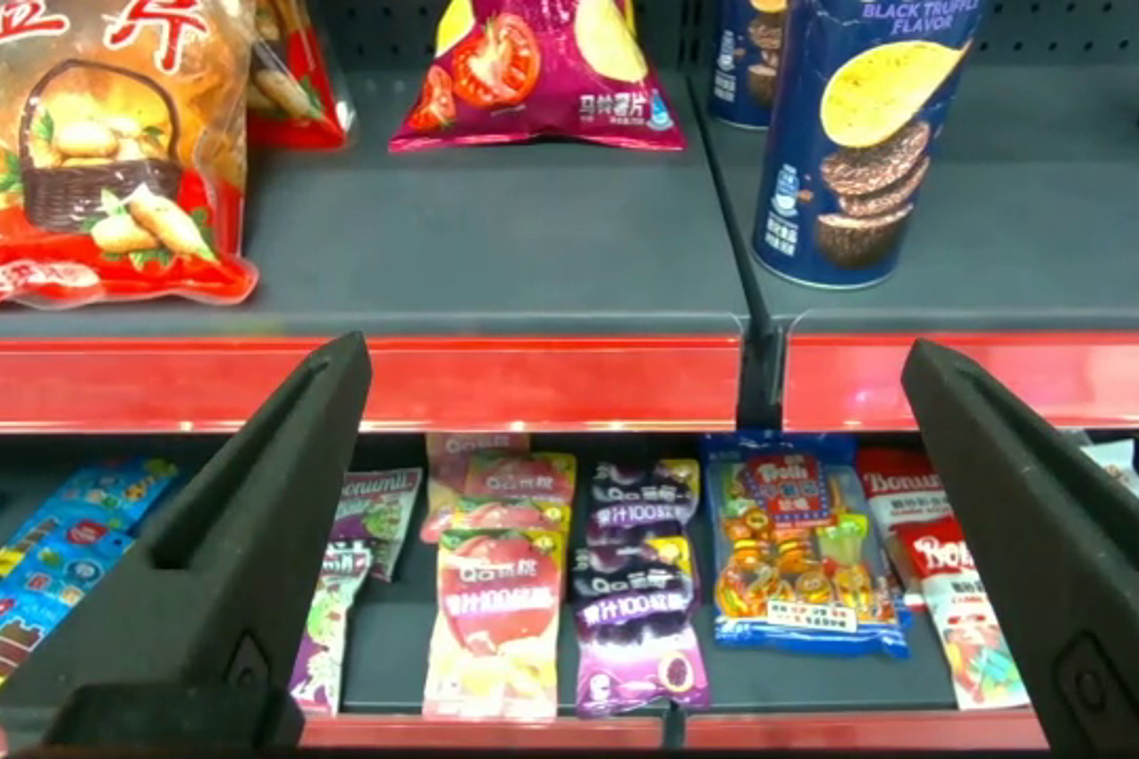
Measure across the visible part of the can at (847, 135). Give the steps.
True size ≈ 5.9 cm
Opposite edges: (772, 123), (930, 148)
Size in the image = √((930 - 772)² + (148 - 123)²) = 160 px
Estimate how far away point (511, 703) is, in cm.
57.7
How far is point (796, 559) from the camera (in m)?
0.63
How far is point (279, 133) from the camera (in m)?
0.41
